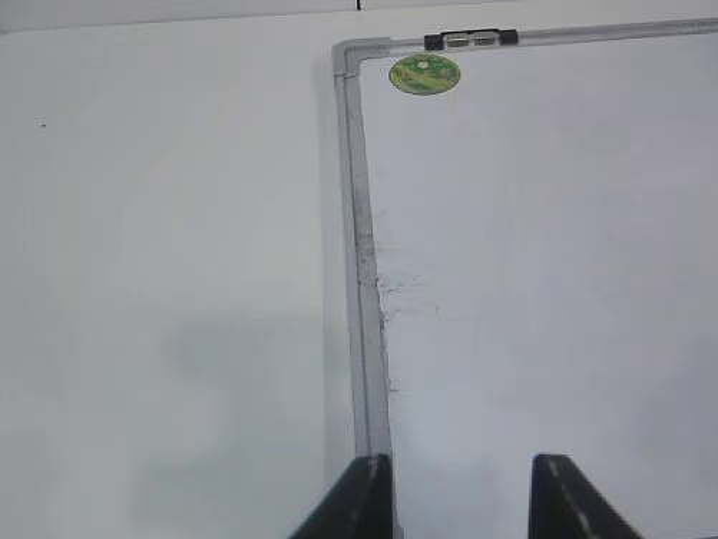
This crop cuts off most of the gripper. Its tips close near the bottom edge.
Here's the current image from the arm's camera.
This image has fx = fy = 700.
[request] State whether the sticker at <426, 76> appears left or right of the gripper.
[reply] The lateral correction needed for the sticker at <426, 76> is to the left.
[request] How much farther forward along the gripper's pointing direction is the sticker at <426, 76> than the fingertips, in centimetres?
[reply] Ignoring sideways offset, the sticker at <426, 76> is ahead of the fingertips along the gripper's pointing direction by 43.9 centimetres.
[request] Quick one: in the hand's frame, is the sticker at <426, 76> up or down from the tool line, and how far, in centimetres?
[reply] The gripper's vertical error to the sticker at <426, 76>, expressed in its own frame, is 5.7 centimetres up.
